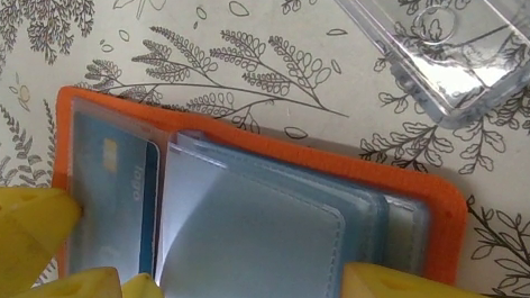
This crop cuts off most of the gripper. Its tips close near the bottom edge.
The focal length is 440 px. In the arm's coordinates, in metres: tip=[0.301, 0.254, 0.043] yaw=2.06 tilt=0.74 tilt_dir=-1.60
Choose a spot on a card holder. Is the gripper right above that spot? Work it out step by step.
Card holder: pixel (252, 250)
Spot straight below the gripper: (280, 256)
Offset right in the image ~ -0.009 m
Offset up in the image ~ 0.000 m
Image right, in the arm's axes = (cos(yaw), sin(yaw)) = (cos(2.06), sin(2.06)) = (-0.470, 0.883)
Image up, in the arm's axes = (-sin(yaw), cos(yaw)) = (-0.883, -0.470)
Move = offset right * image right + offset up * image up = -0.009 * (-0.470, 0.883) + 0.000 * (-0.883, -0.470) = (0.004, -0.008) m
Goal = tip + move = (0.301, 0.254) + (0.004, -0.008) = (0.305, 0.246) m
Length of the move = sqrt(0.004**2 + (-0.008)**2) = 0.009 m
Lined up (within 0.02 m)? 0.009 < 0.02, so yes
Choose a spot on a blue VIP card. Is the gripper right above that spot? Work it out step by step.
Blue VIP card: pixel (115, 162)
Spot straight below the gripper: (280, 256)
Offset right in the image ~ -0.070 m
Offset up in the image ~ 0.016 m
Image right, in the arm's axes = (cos(yaw), sin(yaw)) = (cos(2.06), sin(2.06)) = (-0.470, 0.883)
Image up, in the arm's axes = (-sin(yaw), cos(yaw)) = (-0.883, -0.470)
Move = offset right * image right + offset up * image up = -0.070 * (-0.470, 0.883) + 0.016 * (-0.883, -0.470) = (0.019, -0.069) m
Goal = tip + move = (0.301, 0.254) + (0.019, -0.069) = (0.320, 0.185) m
Length of the move = sqrt(0.019**2 + (-0.069)**2) = 0.072 m
Lined up (within 0.02 m)? 0.072 >= 0.02, so no
